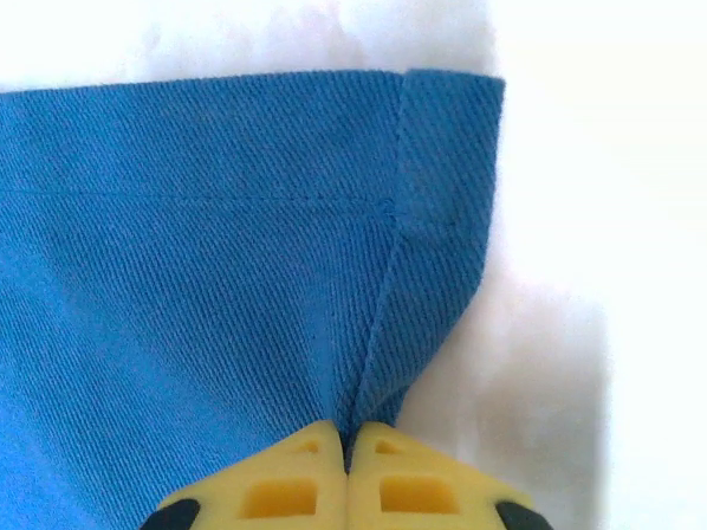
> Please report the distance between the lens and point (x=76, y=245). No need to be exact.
Estimated at 11 cm.
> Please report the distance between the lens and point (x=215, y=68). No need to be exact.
Estimated at 10 cm.
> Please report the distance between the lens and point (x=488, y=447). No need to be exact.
Estimated at 9 cm.
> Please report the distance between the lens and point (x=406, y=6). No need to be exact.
Estimated at 8 cm.
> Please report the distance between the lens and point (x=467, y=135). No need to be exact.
Estimated at 8 cm.
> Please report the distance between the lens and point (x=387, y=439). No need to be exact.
Estimated at 8 cm.
